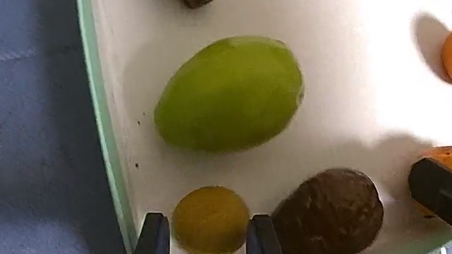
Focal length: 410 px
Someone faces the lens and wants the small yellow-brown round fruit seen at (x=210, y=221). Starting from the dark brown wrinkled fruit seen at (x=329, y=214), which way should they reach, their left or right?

Right.

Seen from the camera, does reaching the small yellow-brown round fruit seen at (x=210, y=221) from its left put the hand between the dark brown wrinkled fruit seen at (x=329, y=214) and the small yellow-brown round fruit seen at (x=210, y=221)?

No.

